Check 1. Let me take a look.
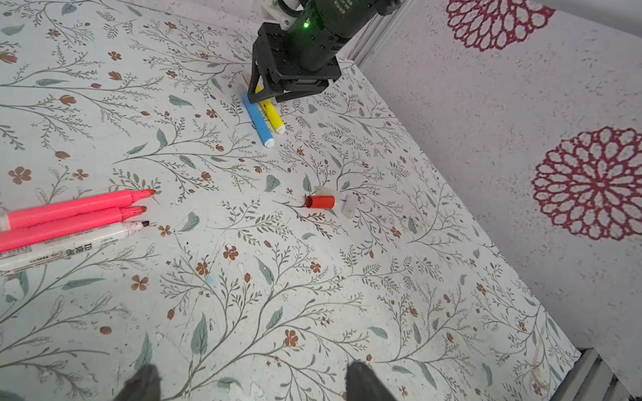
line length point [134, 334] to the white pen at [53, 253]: 0.084 metres
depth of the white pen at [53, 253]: 0.200 metres
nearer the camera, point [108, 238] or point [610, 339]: point [108, 238]
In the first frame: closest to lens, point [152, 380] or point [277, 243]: point [152, 380]
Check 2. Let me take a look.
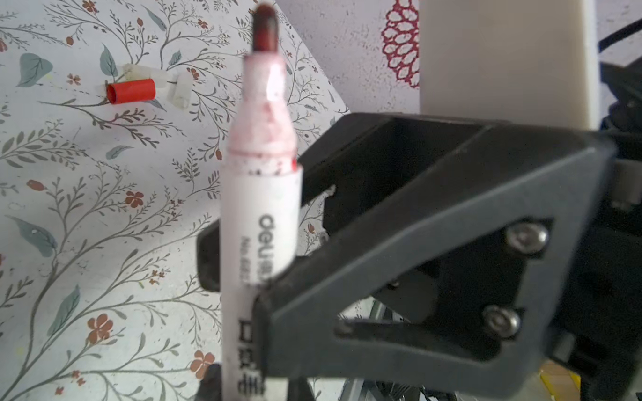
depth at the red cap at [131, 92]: 0.235 metres
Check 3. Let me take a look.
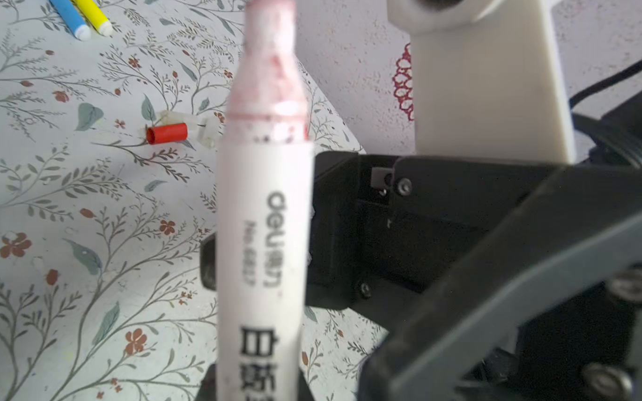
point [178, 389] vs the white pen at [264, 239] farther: point [178, 389]
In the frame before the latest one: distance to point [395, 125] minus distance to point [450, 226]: 0.047 metres
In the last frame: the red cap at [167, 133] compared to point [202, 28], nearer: the red cap at [167, 133]
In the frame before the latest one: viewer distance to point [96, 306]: 0.172 metres
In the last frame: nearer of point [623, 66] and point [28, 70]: point [28, 70]
